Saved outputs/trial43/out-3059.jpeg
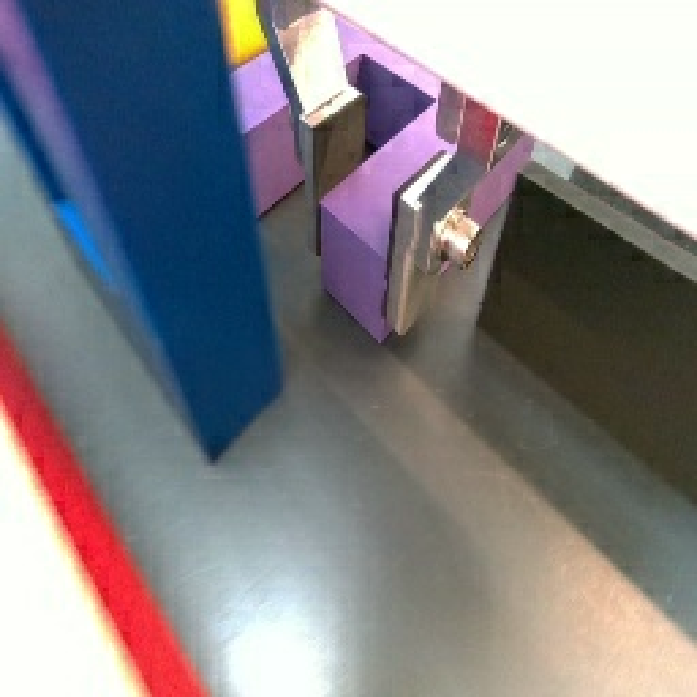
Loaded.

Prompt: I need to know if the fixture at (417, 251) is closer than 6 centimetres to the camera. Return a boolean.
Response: False

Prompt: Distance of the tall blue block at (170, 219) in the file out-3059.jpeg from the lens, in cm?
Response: 8.3 centimetres

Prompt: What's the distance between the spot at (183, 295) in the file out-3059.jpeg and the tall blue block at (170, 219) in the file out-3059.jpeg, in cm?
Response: 1.5 centimetres

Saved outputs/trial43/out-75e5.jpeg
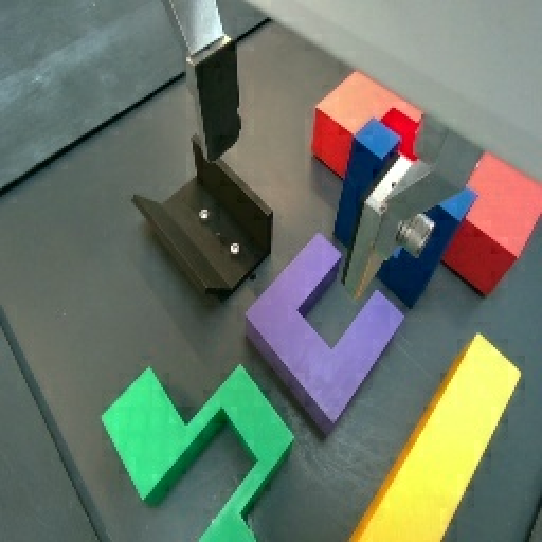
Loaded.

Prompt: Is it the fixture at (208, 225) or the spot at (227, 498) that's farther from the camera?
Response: The fixture at (208, 225)

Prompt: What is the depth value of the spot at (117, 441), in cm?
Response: 24.2 centimetres

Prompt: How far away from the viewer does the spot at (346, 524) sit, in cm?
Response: 24.6 centimetres

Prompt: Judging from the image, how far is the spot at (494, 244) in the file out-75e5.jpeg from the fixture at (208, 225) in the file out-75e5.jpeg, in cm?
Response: 27.7 centimetres

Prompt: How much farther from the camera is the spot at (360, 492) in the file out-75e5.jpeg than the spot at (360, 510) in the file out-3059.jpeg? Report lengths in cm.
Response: 13.2 centimetres

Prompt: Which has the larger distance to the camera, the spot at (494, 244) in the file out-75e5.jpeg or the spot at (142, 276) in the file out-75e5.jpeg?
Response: The spot at (142, 276) in the file out-75e5.jpeg

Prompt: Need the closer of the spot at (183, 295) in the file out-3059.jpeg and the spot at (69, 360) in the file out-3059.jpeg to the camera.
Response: The spot at (183, 295) in the file out-3059.jpeg

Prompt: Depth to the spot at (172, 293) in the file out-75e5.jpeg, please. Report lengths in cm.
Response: 33.2 centimetres

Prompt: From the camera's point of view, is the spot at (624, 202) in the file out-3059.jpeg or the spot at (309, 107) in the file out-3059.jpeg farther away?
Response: The spot at (624, 202) in the file out-3059.jpeg

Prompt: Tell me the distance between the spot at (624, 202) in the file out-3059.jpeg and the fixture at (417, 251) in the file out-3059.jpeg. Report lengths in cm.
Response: 9.8 centimetres

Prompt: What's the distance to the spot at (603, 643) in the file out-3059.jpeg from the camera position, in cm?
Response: 10.6 centimetres

